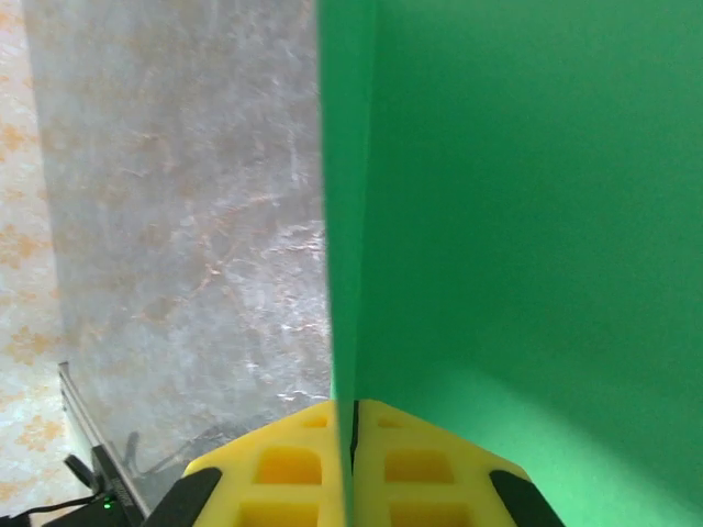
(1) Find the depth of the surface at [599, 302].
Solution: 85 millimeters
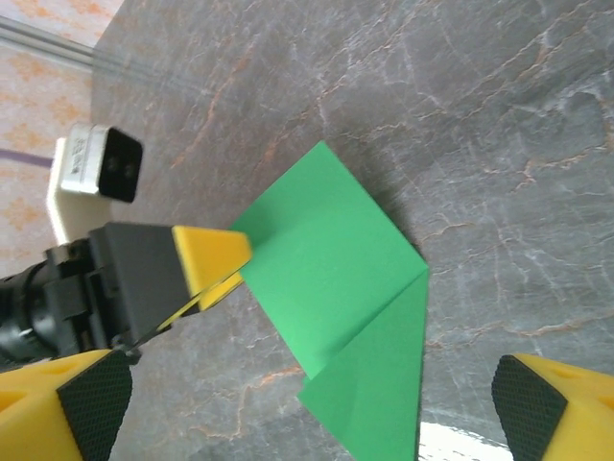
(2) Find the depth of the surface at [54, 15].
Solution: 673 millimeters
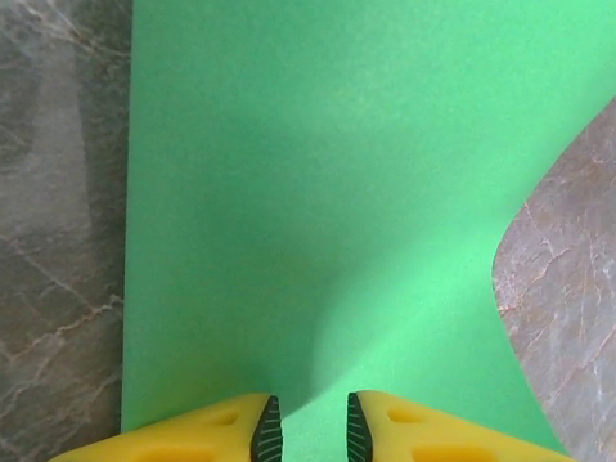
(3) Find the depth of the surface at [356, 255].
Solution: 96 millimeters
